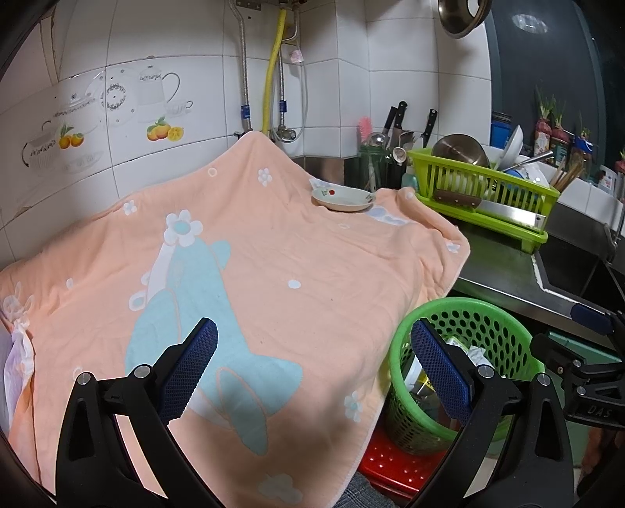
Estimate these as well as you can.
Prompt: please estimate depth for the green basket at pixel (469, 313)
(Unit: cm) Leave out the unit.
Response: 36.6

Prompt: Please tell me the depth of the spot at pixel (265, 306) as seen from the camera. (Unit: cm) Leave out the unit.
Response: 33.2

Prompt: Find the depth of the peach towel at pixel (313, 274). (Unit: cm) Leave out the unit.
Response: 39.4

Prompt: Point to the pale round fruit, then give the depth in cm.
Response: can't see any pale round fruit

